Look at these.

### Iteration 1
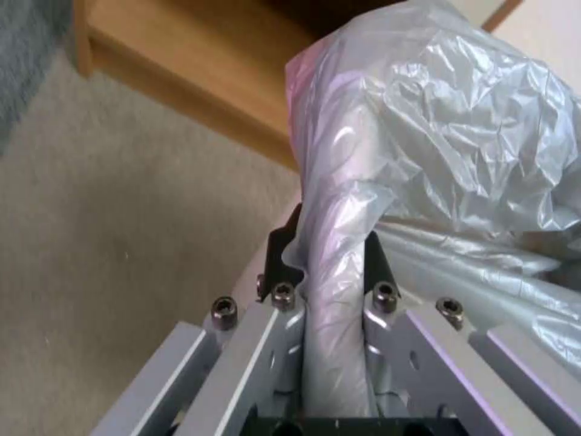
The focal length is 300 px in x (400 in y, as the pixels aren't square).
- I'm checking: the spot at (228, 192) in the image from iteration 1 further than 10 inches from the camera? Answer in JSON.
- {"answer": true}
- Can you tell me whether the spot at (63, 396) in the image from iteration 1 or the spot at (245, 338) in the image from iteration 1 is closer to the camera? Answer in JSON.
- {"answer": "spot at (245, 338) in the image from iteration 1"}

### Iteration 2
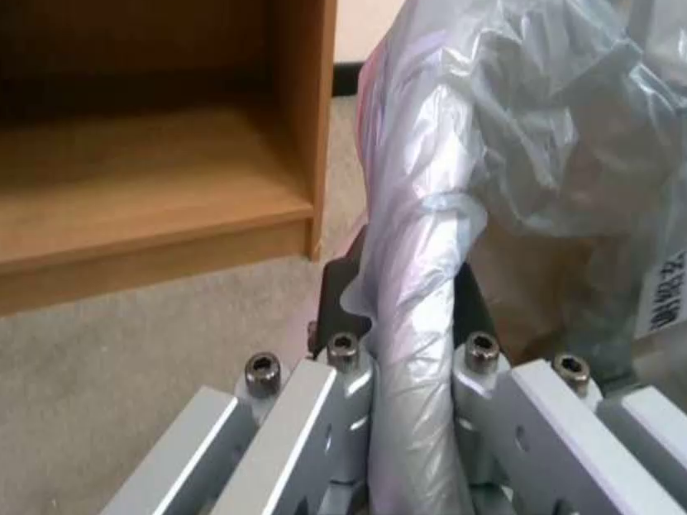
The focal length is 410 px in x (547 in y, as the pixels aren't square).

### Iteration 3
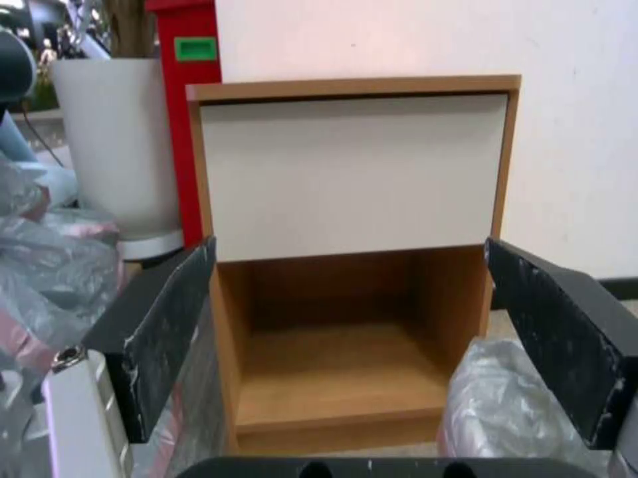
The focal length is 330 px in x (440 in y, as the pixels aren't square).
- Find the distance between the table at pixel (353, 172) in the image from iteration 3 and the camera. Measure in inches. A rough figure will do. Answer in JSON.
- {"answer_in": 15}
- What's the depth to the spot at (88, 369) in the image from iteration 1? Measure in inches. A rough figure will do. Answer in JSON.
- {"answer_in": 12}
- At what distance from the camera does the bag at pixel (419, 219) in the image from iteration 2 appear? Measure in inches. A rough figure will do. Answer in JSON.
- {"answer_in": 4}
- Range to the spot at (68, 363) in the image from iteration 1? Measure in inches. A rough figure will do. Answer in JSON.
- {"answer_in": 11}
